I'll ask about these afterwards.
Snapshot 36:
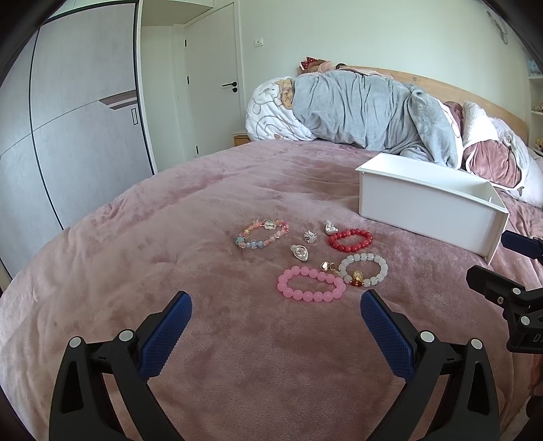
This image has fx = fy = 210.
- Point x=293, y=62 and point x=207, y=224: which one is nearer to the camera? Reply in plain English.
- Point x=207, y=224, by the look of it.
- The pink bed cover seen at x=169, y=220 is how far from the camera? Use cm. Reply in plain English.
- 36.6 cm from the camera.
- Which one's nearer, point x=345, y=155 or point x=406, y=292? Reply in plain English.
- Point x=406, y=292 is the nearer one.
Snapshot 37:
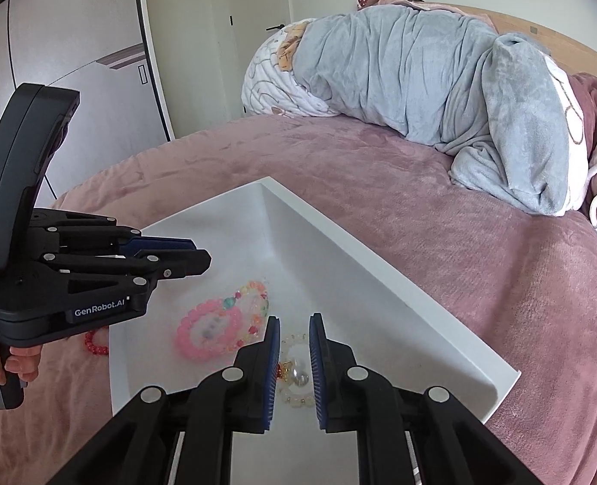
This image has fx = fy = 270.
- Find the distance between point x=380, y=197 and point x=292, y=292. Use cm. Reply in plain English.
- Close to 23.2 cm.
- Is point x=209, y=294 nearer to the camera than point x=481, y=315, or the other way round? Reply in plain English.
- Point x=481, y=315 sits closer.
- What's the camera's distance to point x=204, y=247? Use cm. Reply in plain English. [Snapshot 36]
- The camera is 31.0 cm from point x=204, y=247.
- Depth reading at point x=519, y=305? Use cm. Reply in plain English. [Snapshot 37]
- Point x=519, y=305 sits about 19.7 cm away.
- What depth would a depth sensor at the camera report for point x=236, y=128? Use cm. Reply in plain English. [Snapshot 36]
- It's about 193.1 cm away.
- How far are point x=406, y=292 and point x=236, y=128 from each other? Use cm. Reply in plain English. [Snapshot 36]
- Just about 215.0 cm.
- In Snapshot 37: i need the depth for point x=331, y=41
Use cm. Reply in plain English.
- Maybe 60.1 cm.
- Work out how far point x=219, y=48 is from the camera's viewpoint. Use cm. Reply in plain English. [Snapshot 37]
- I'd say 190.1 cm.
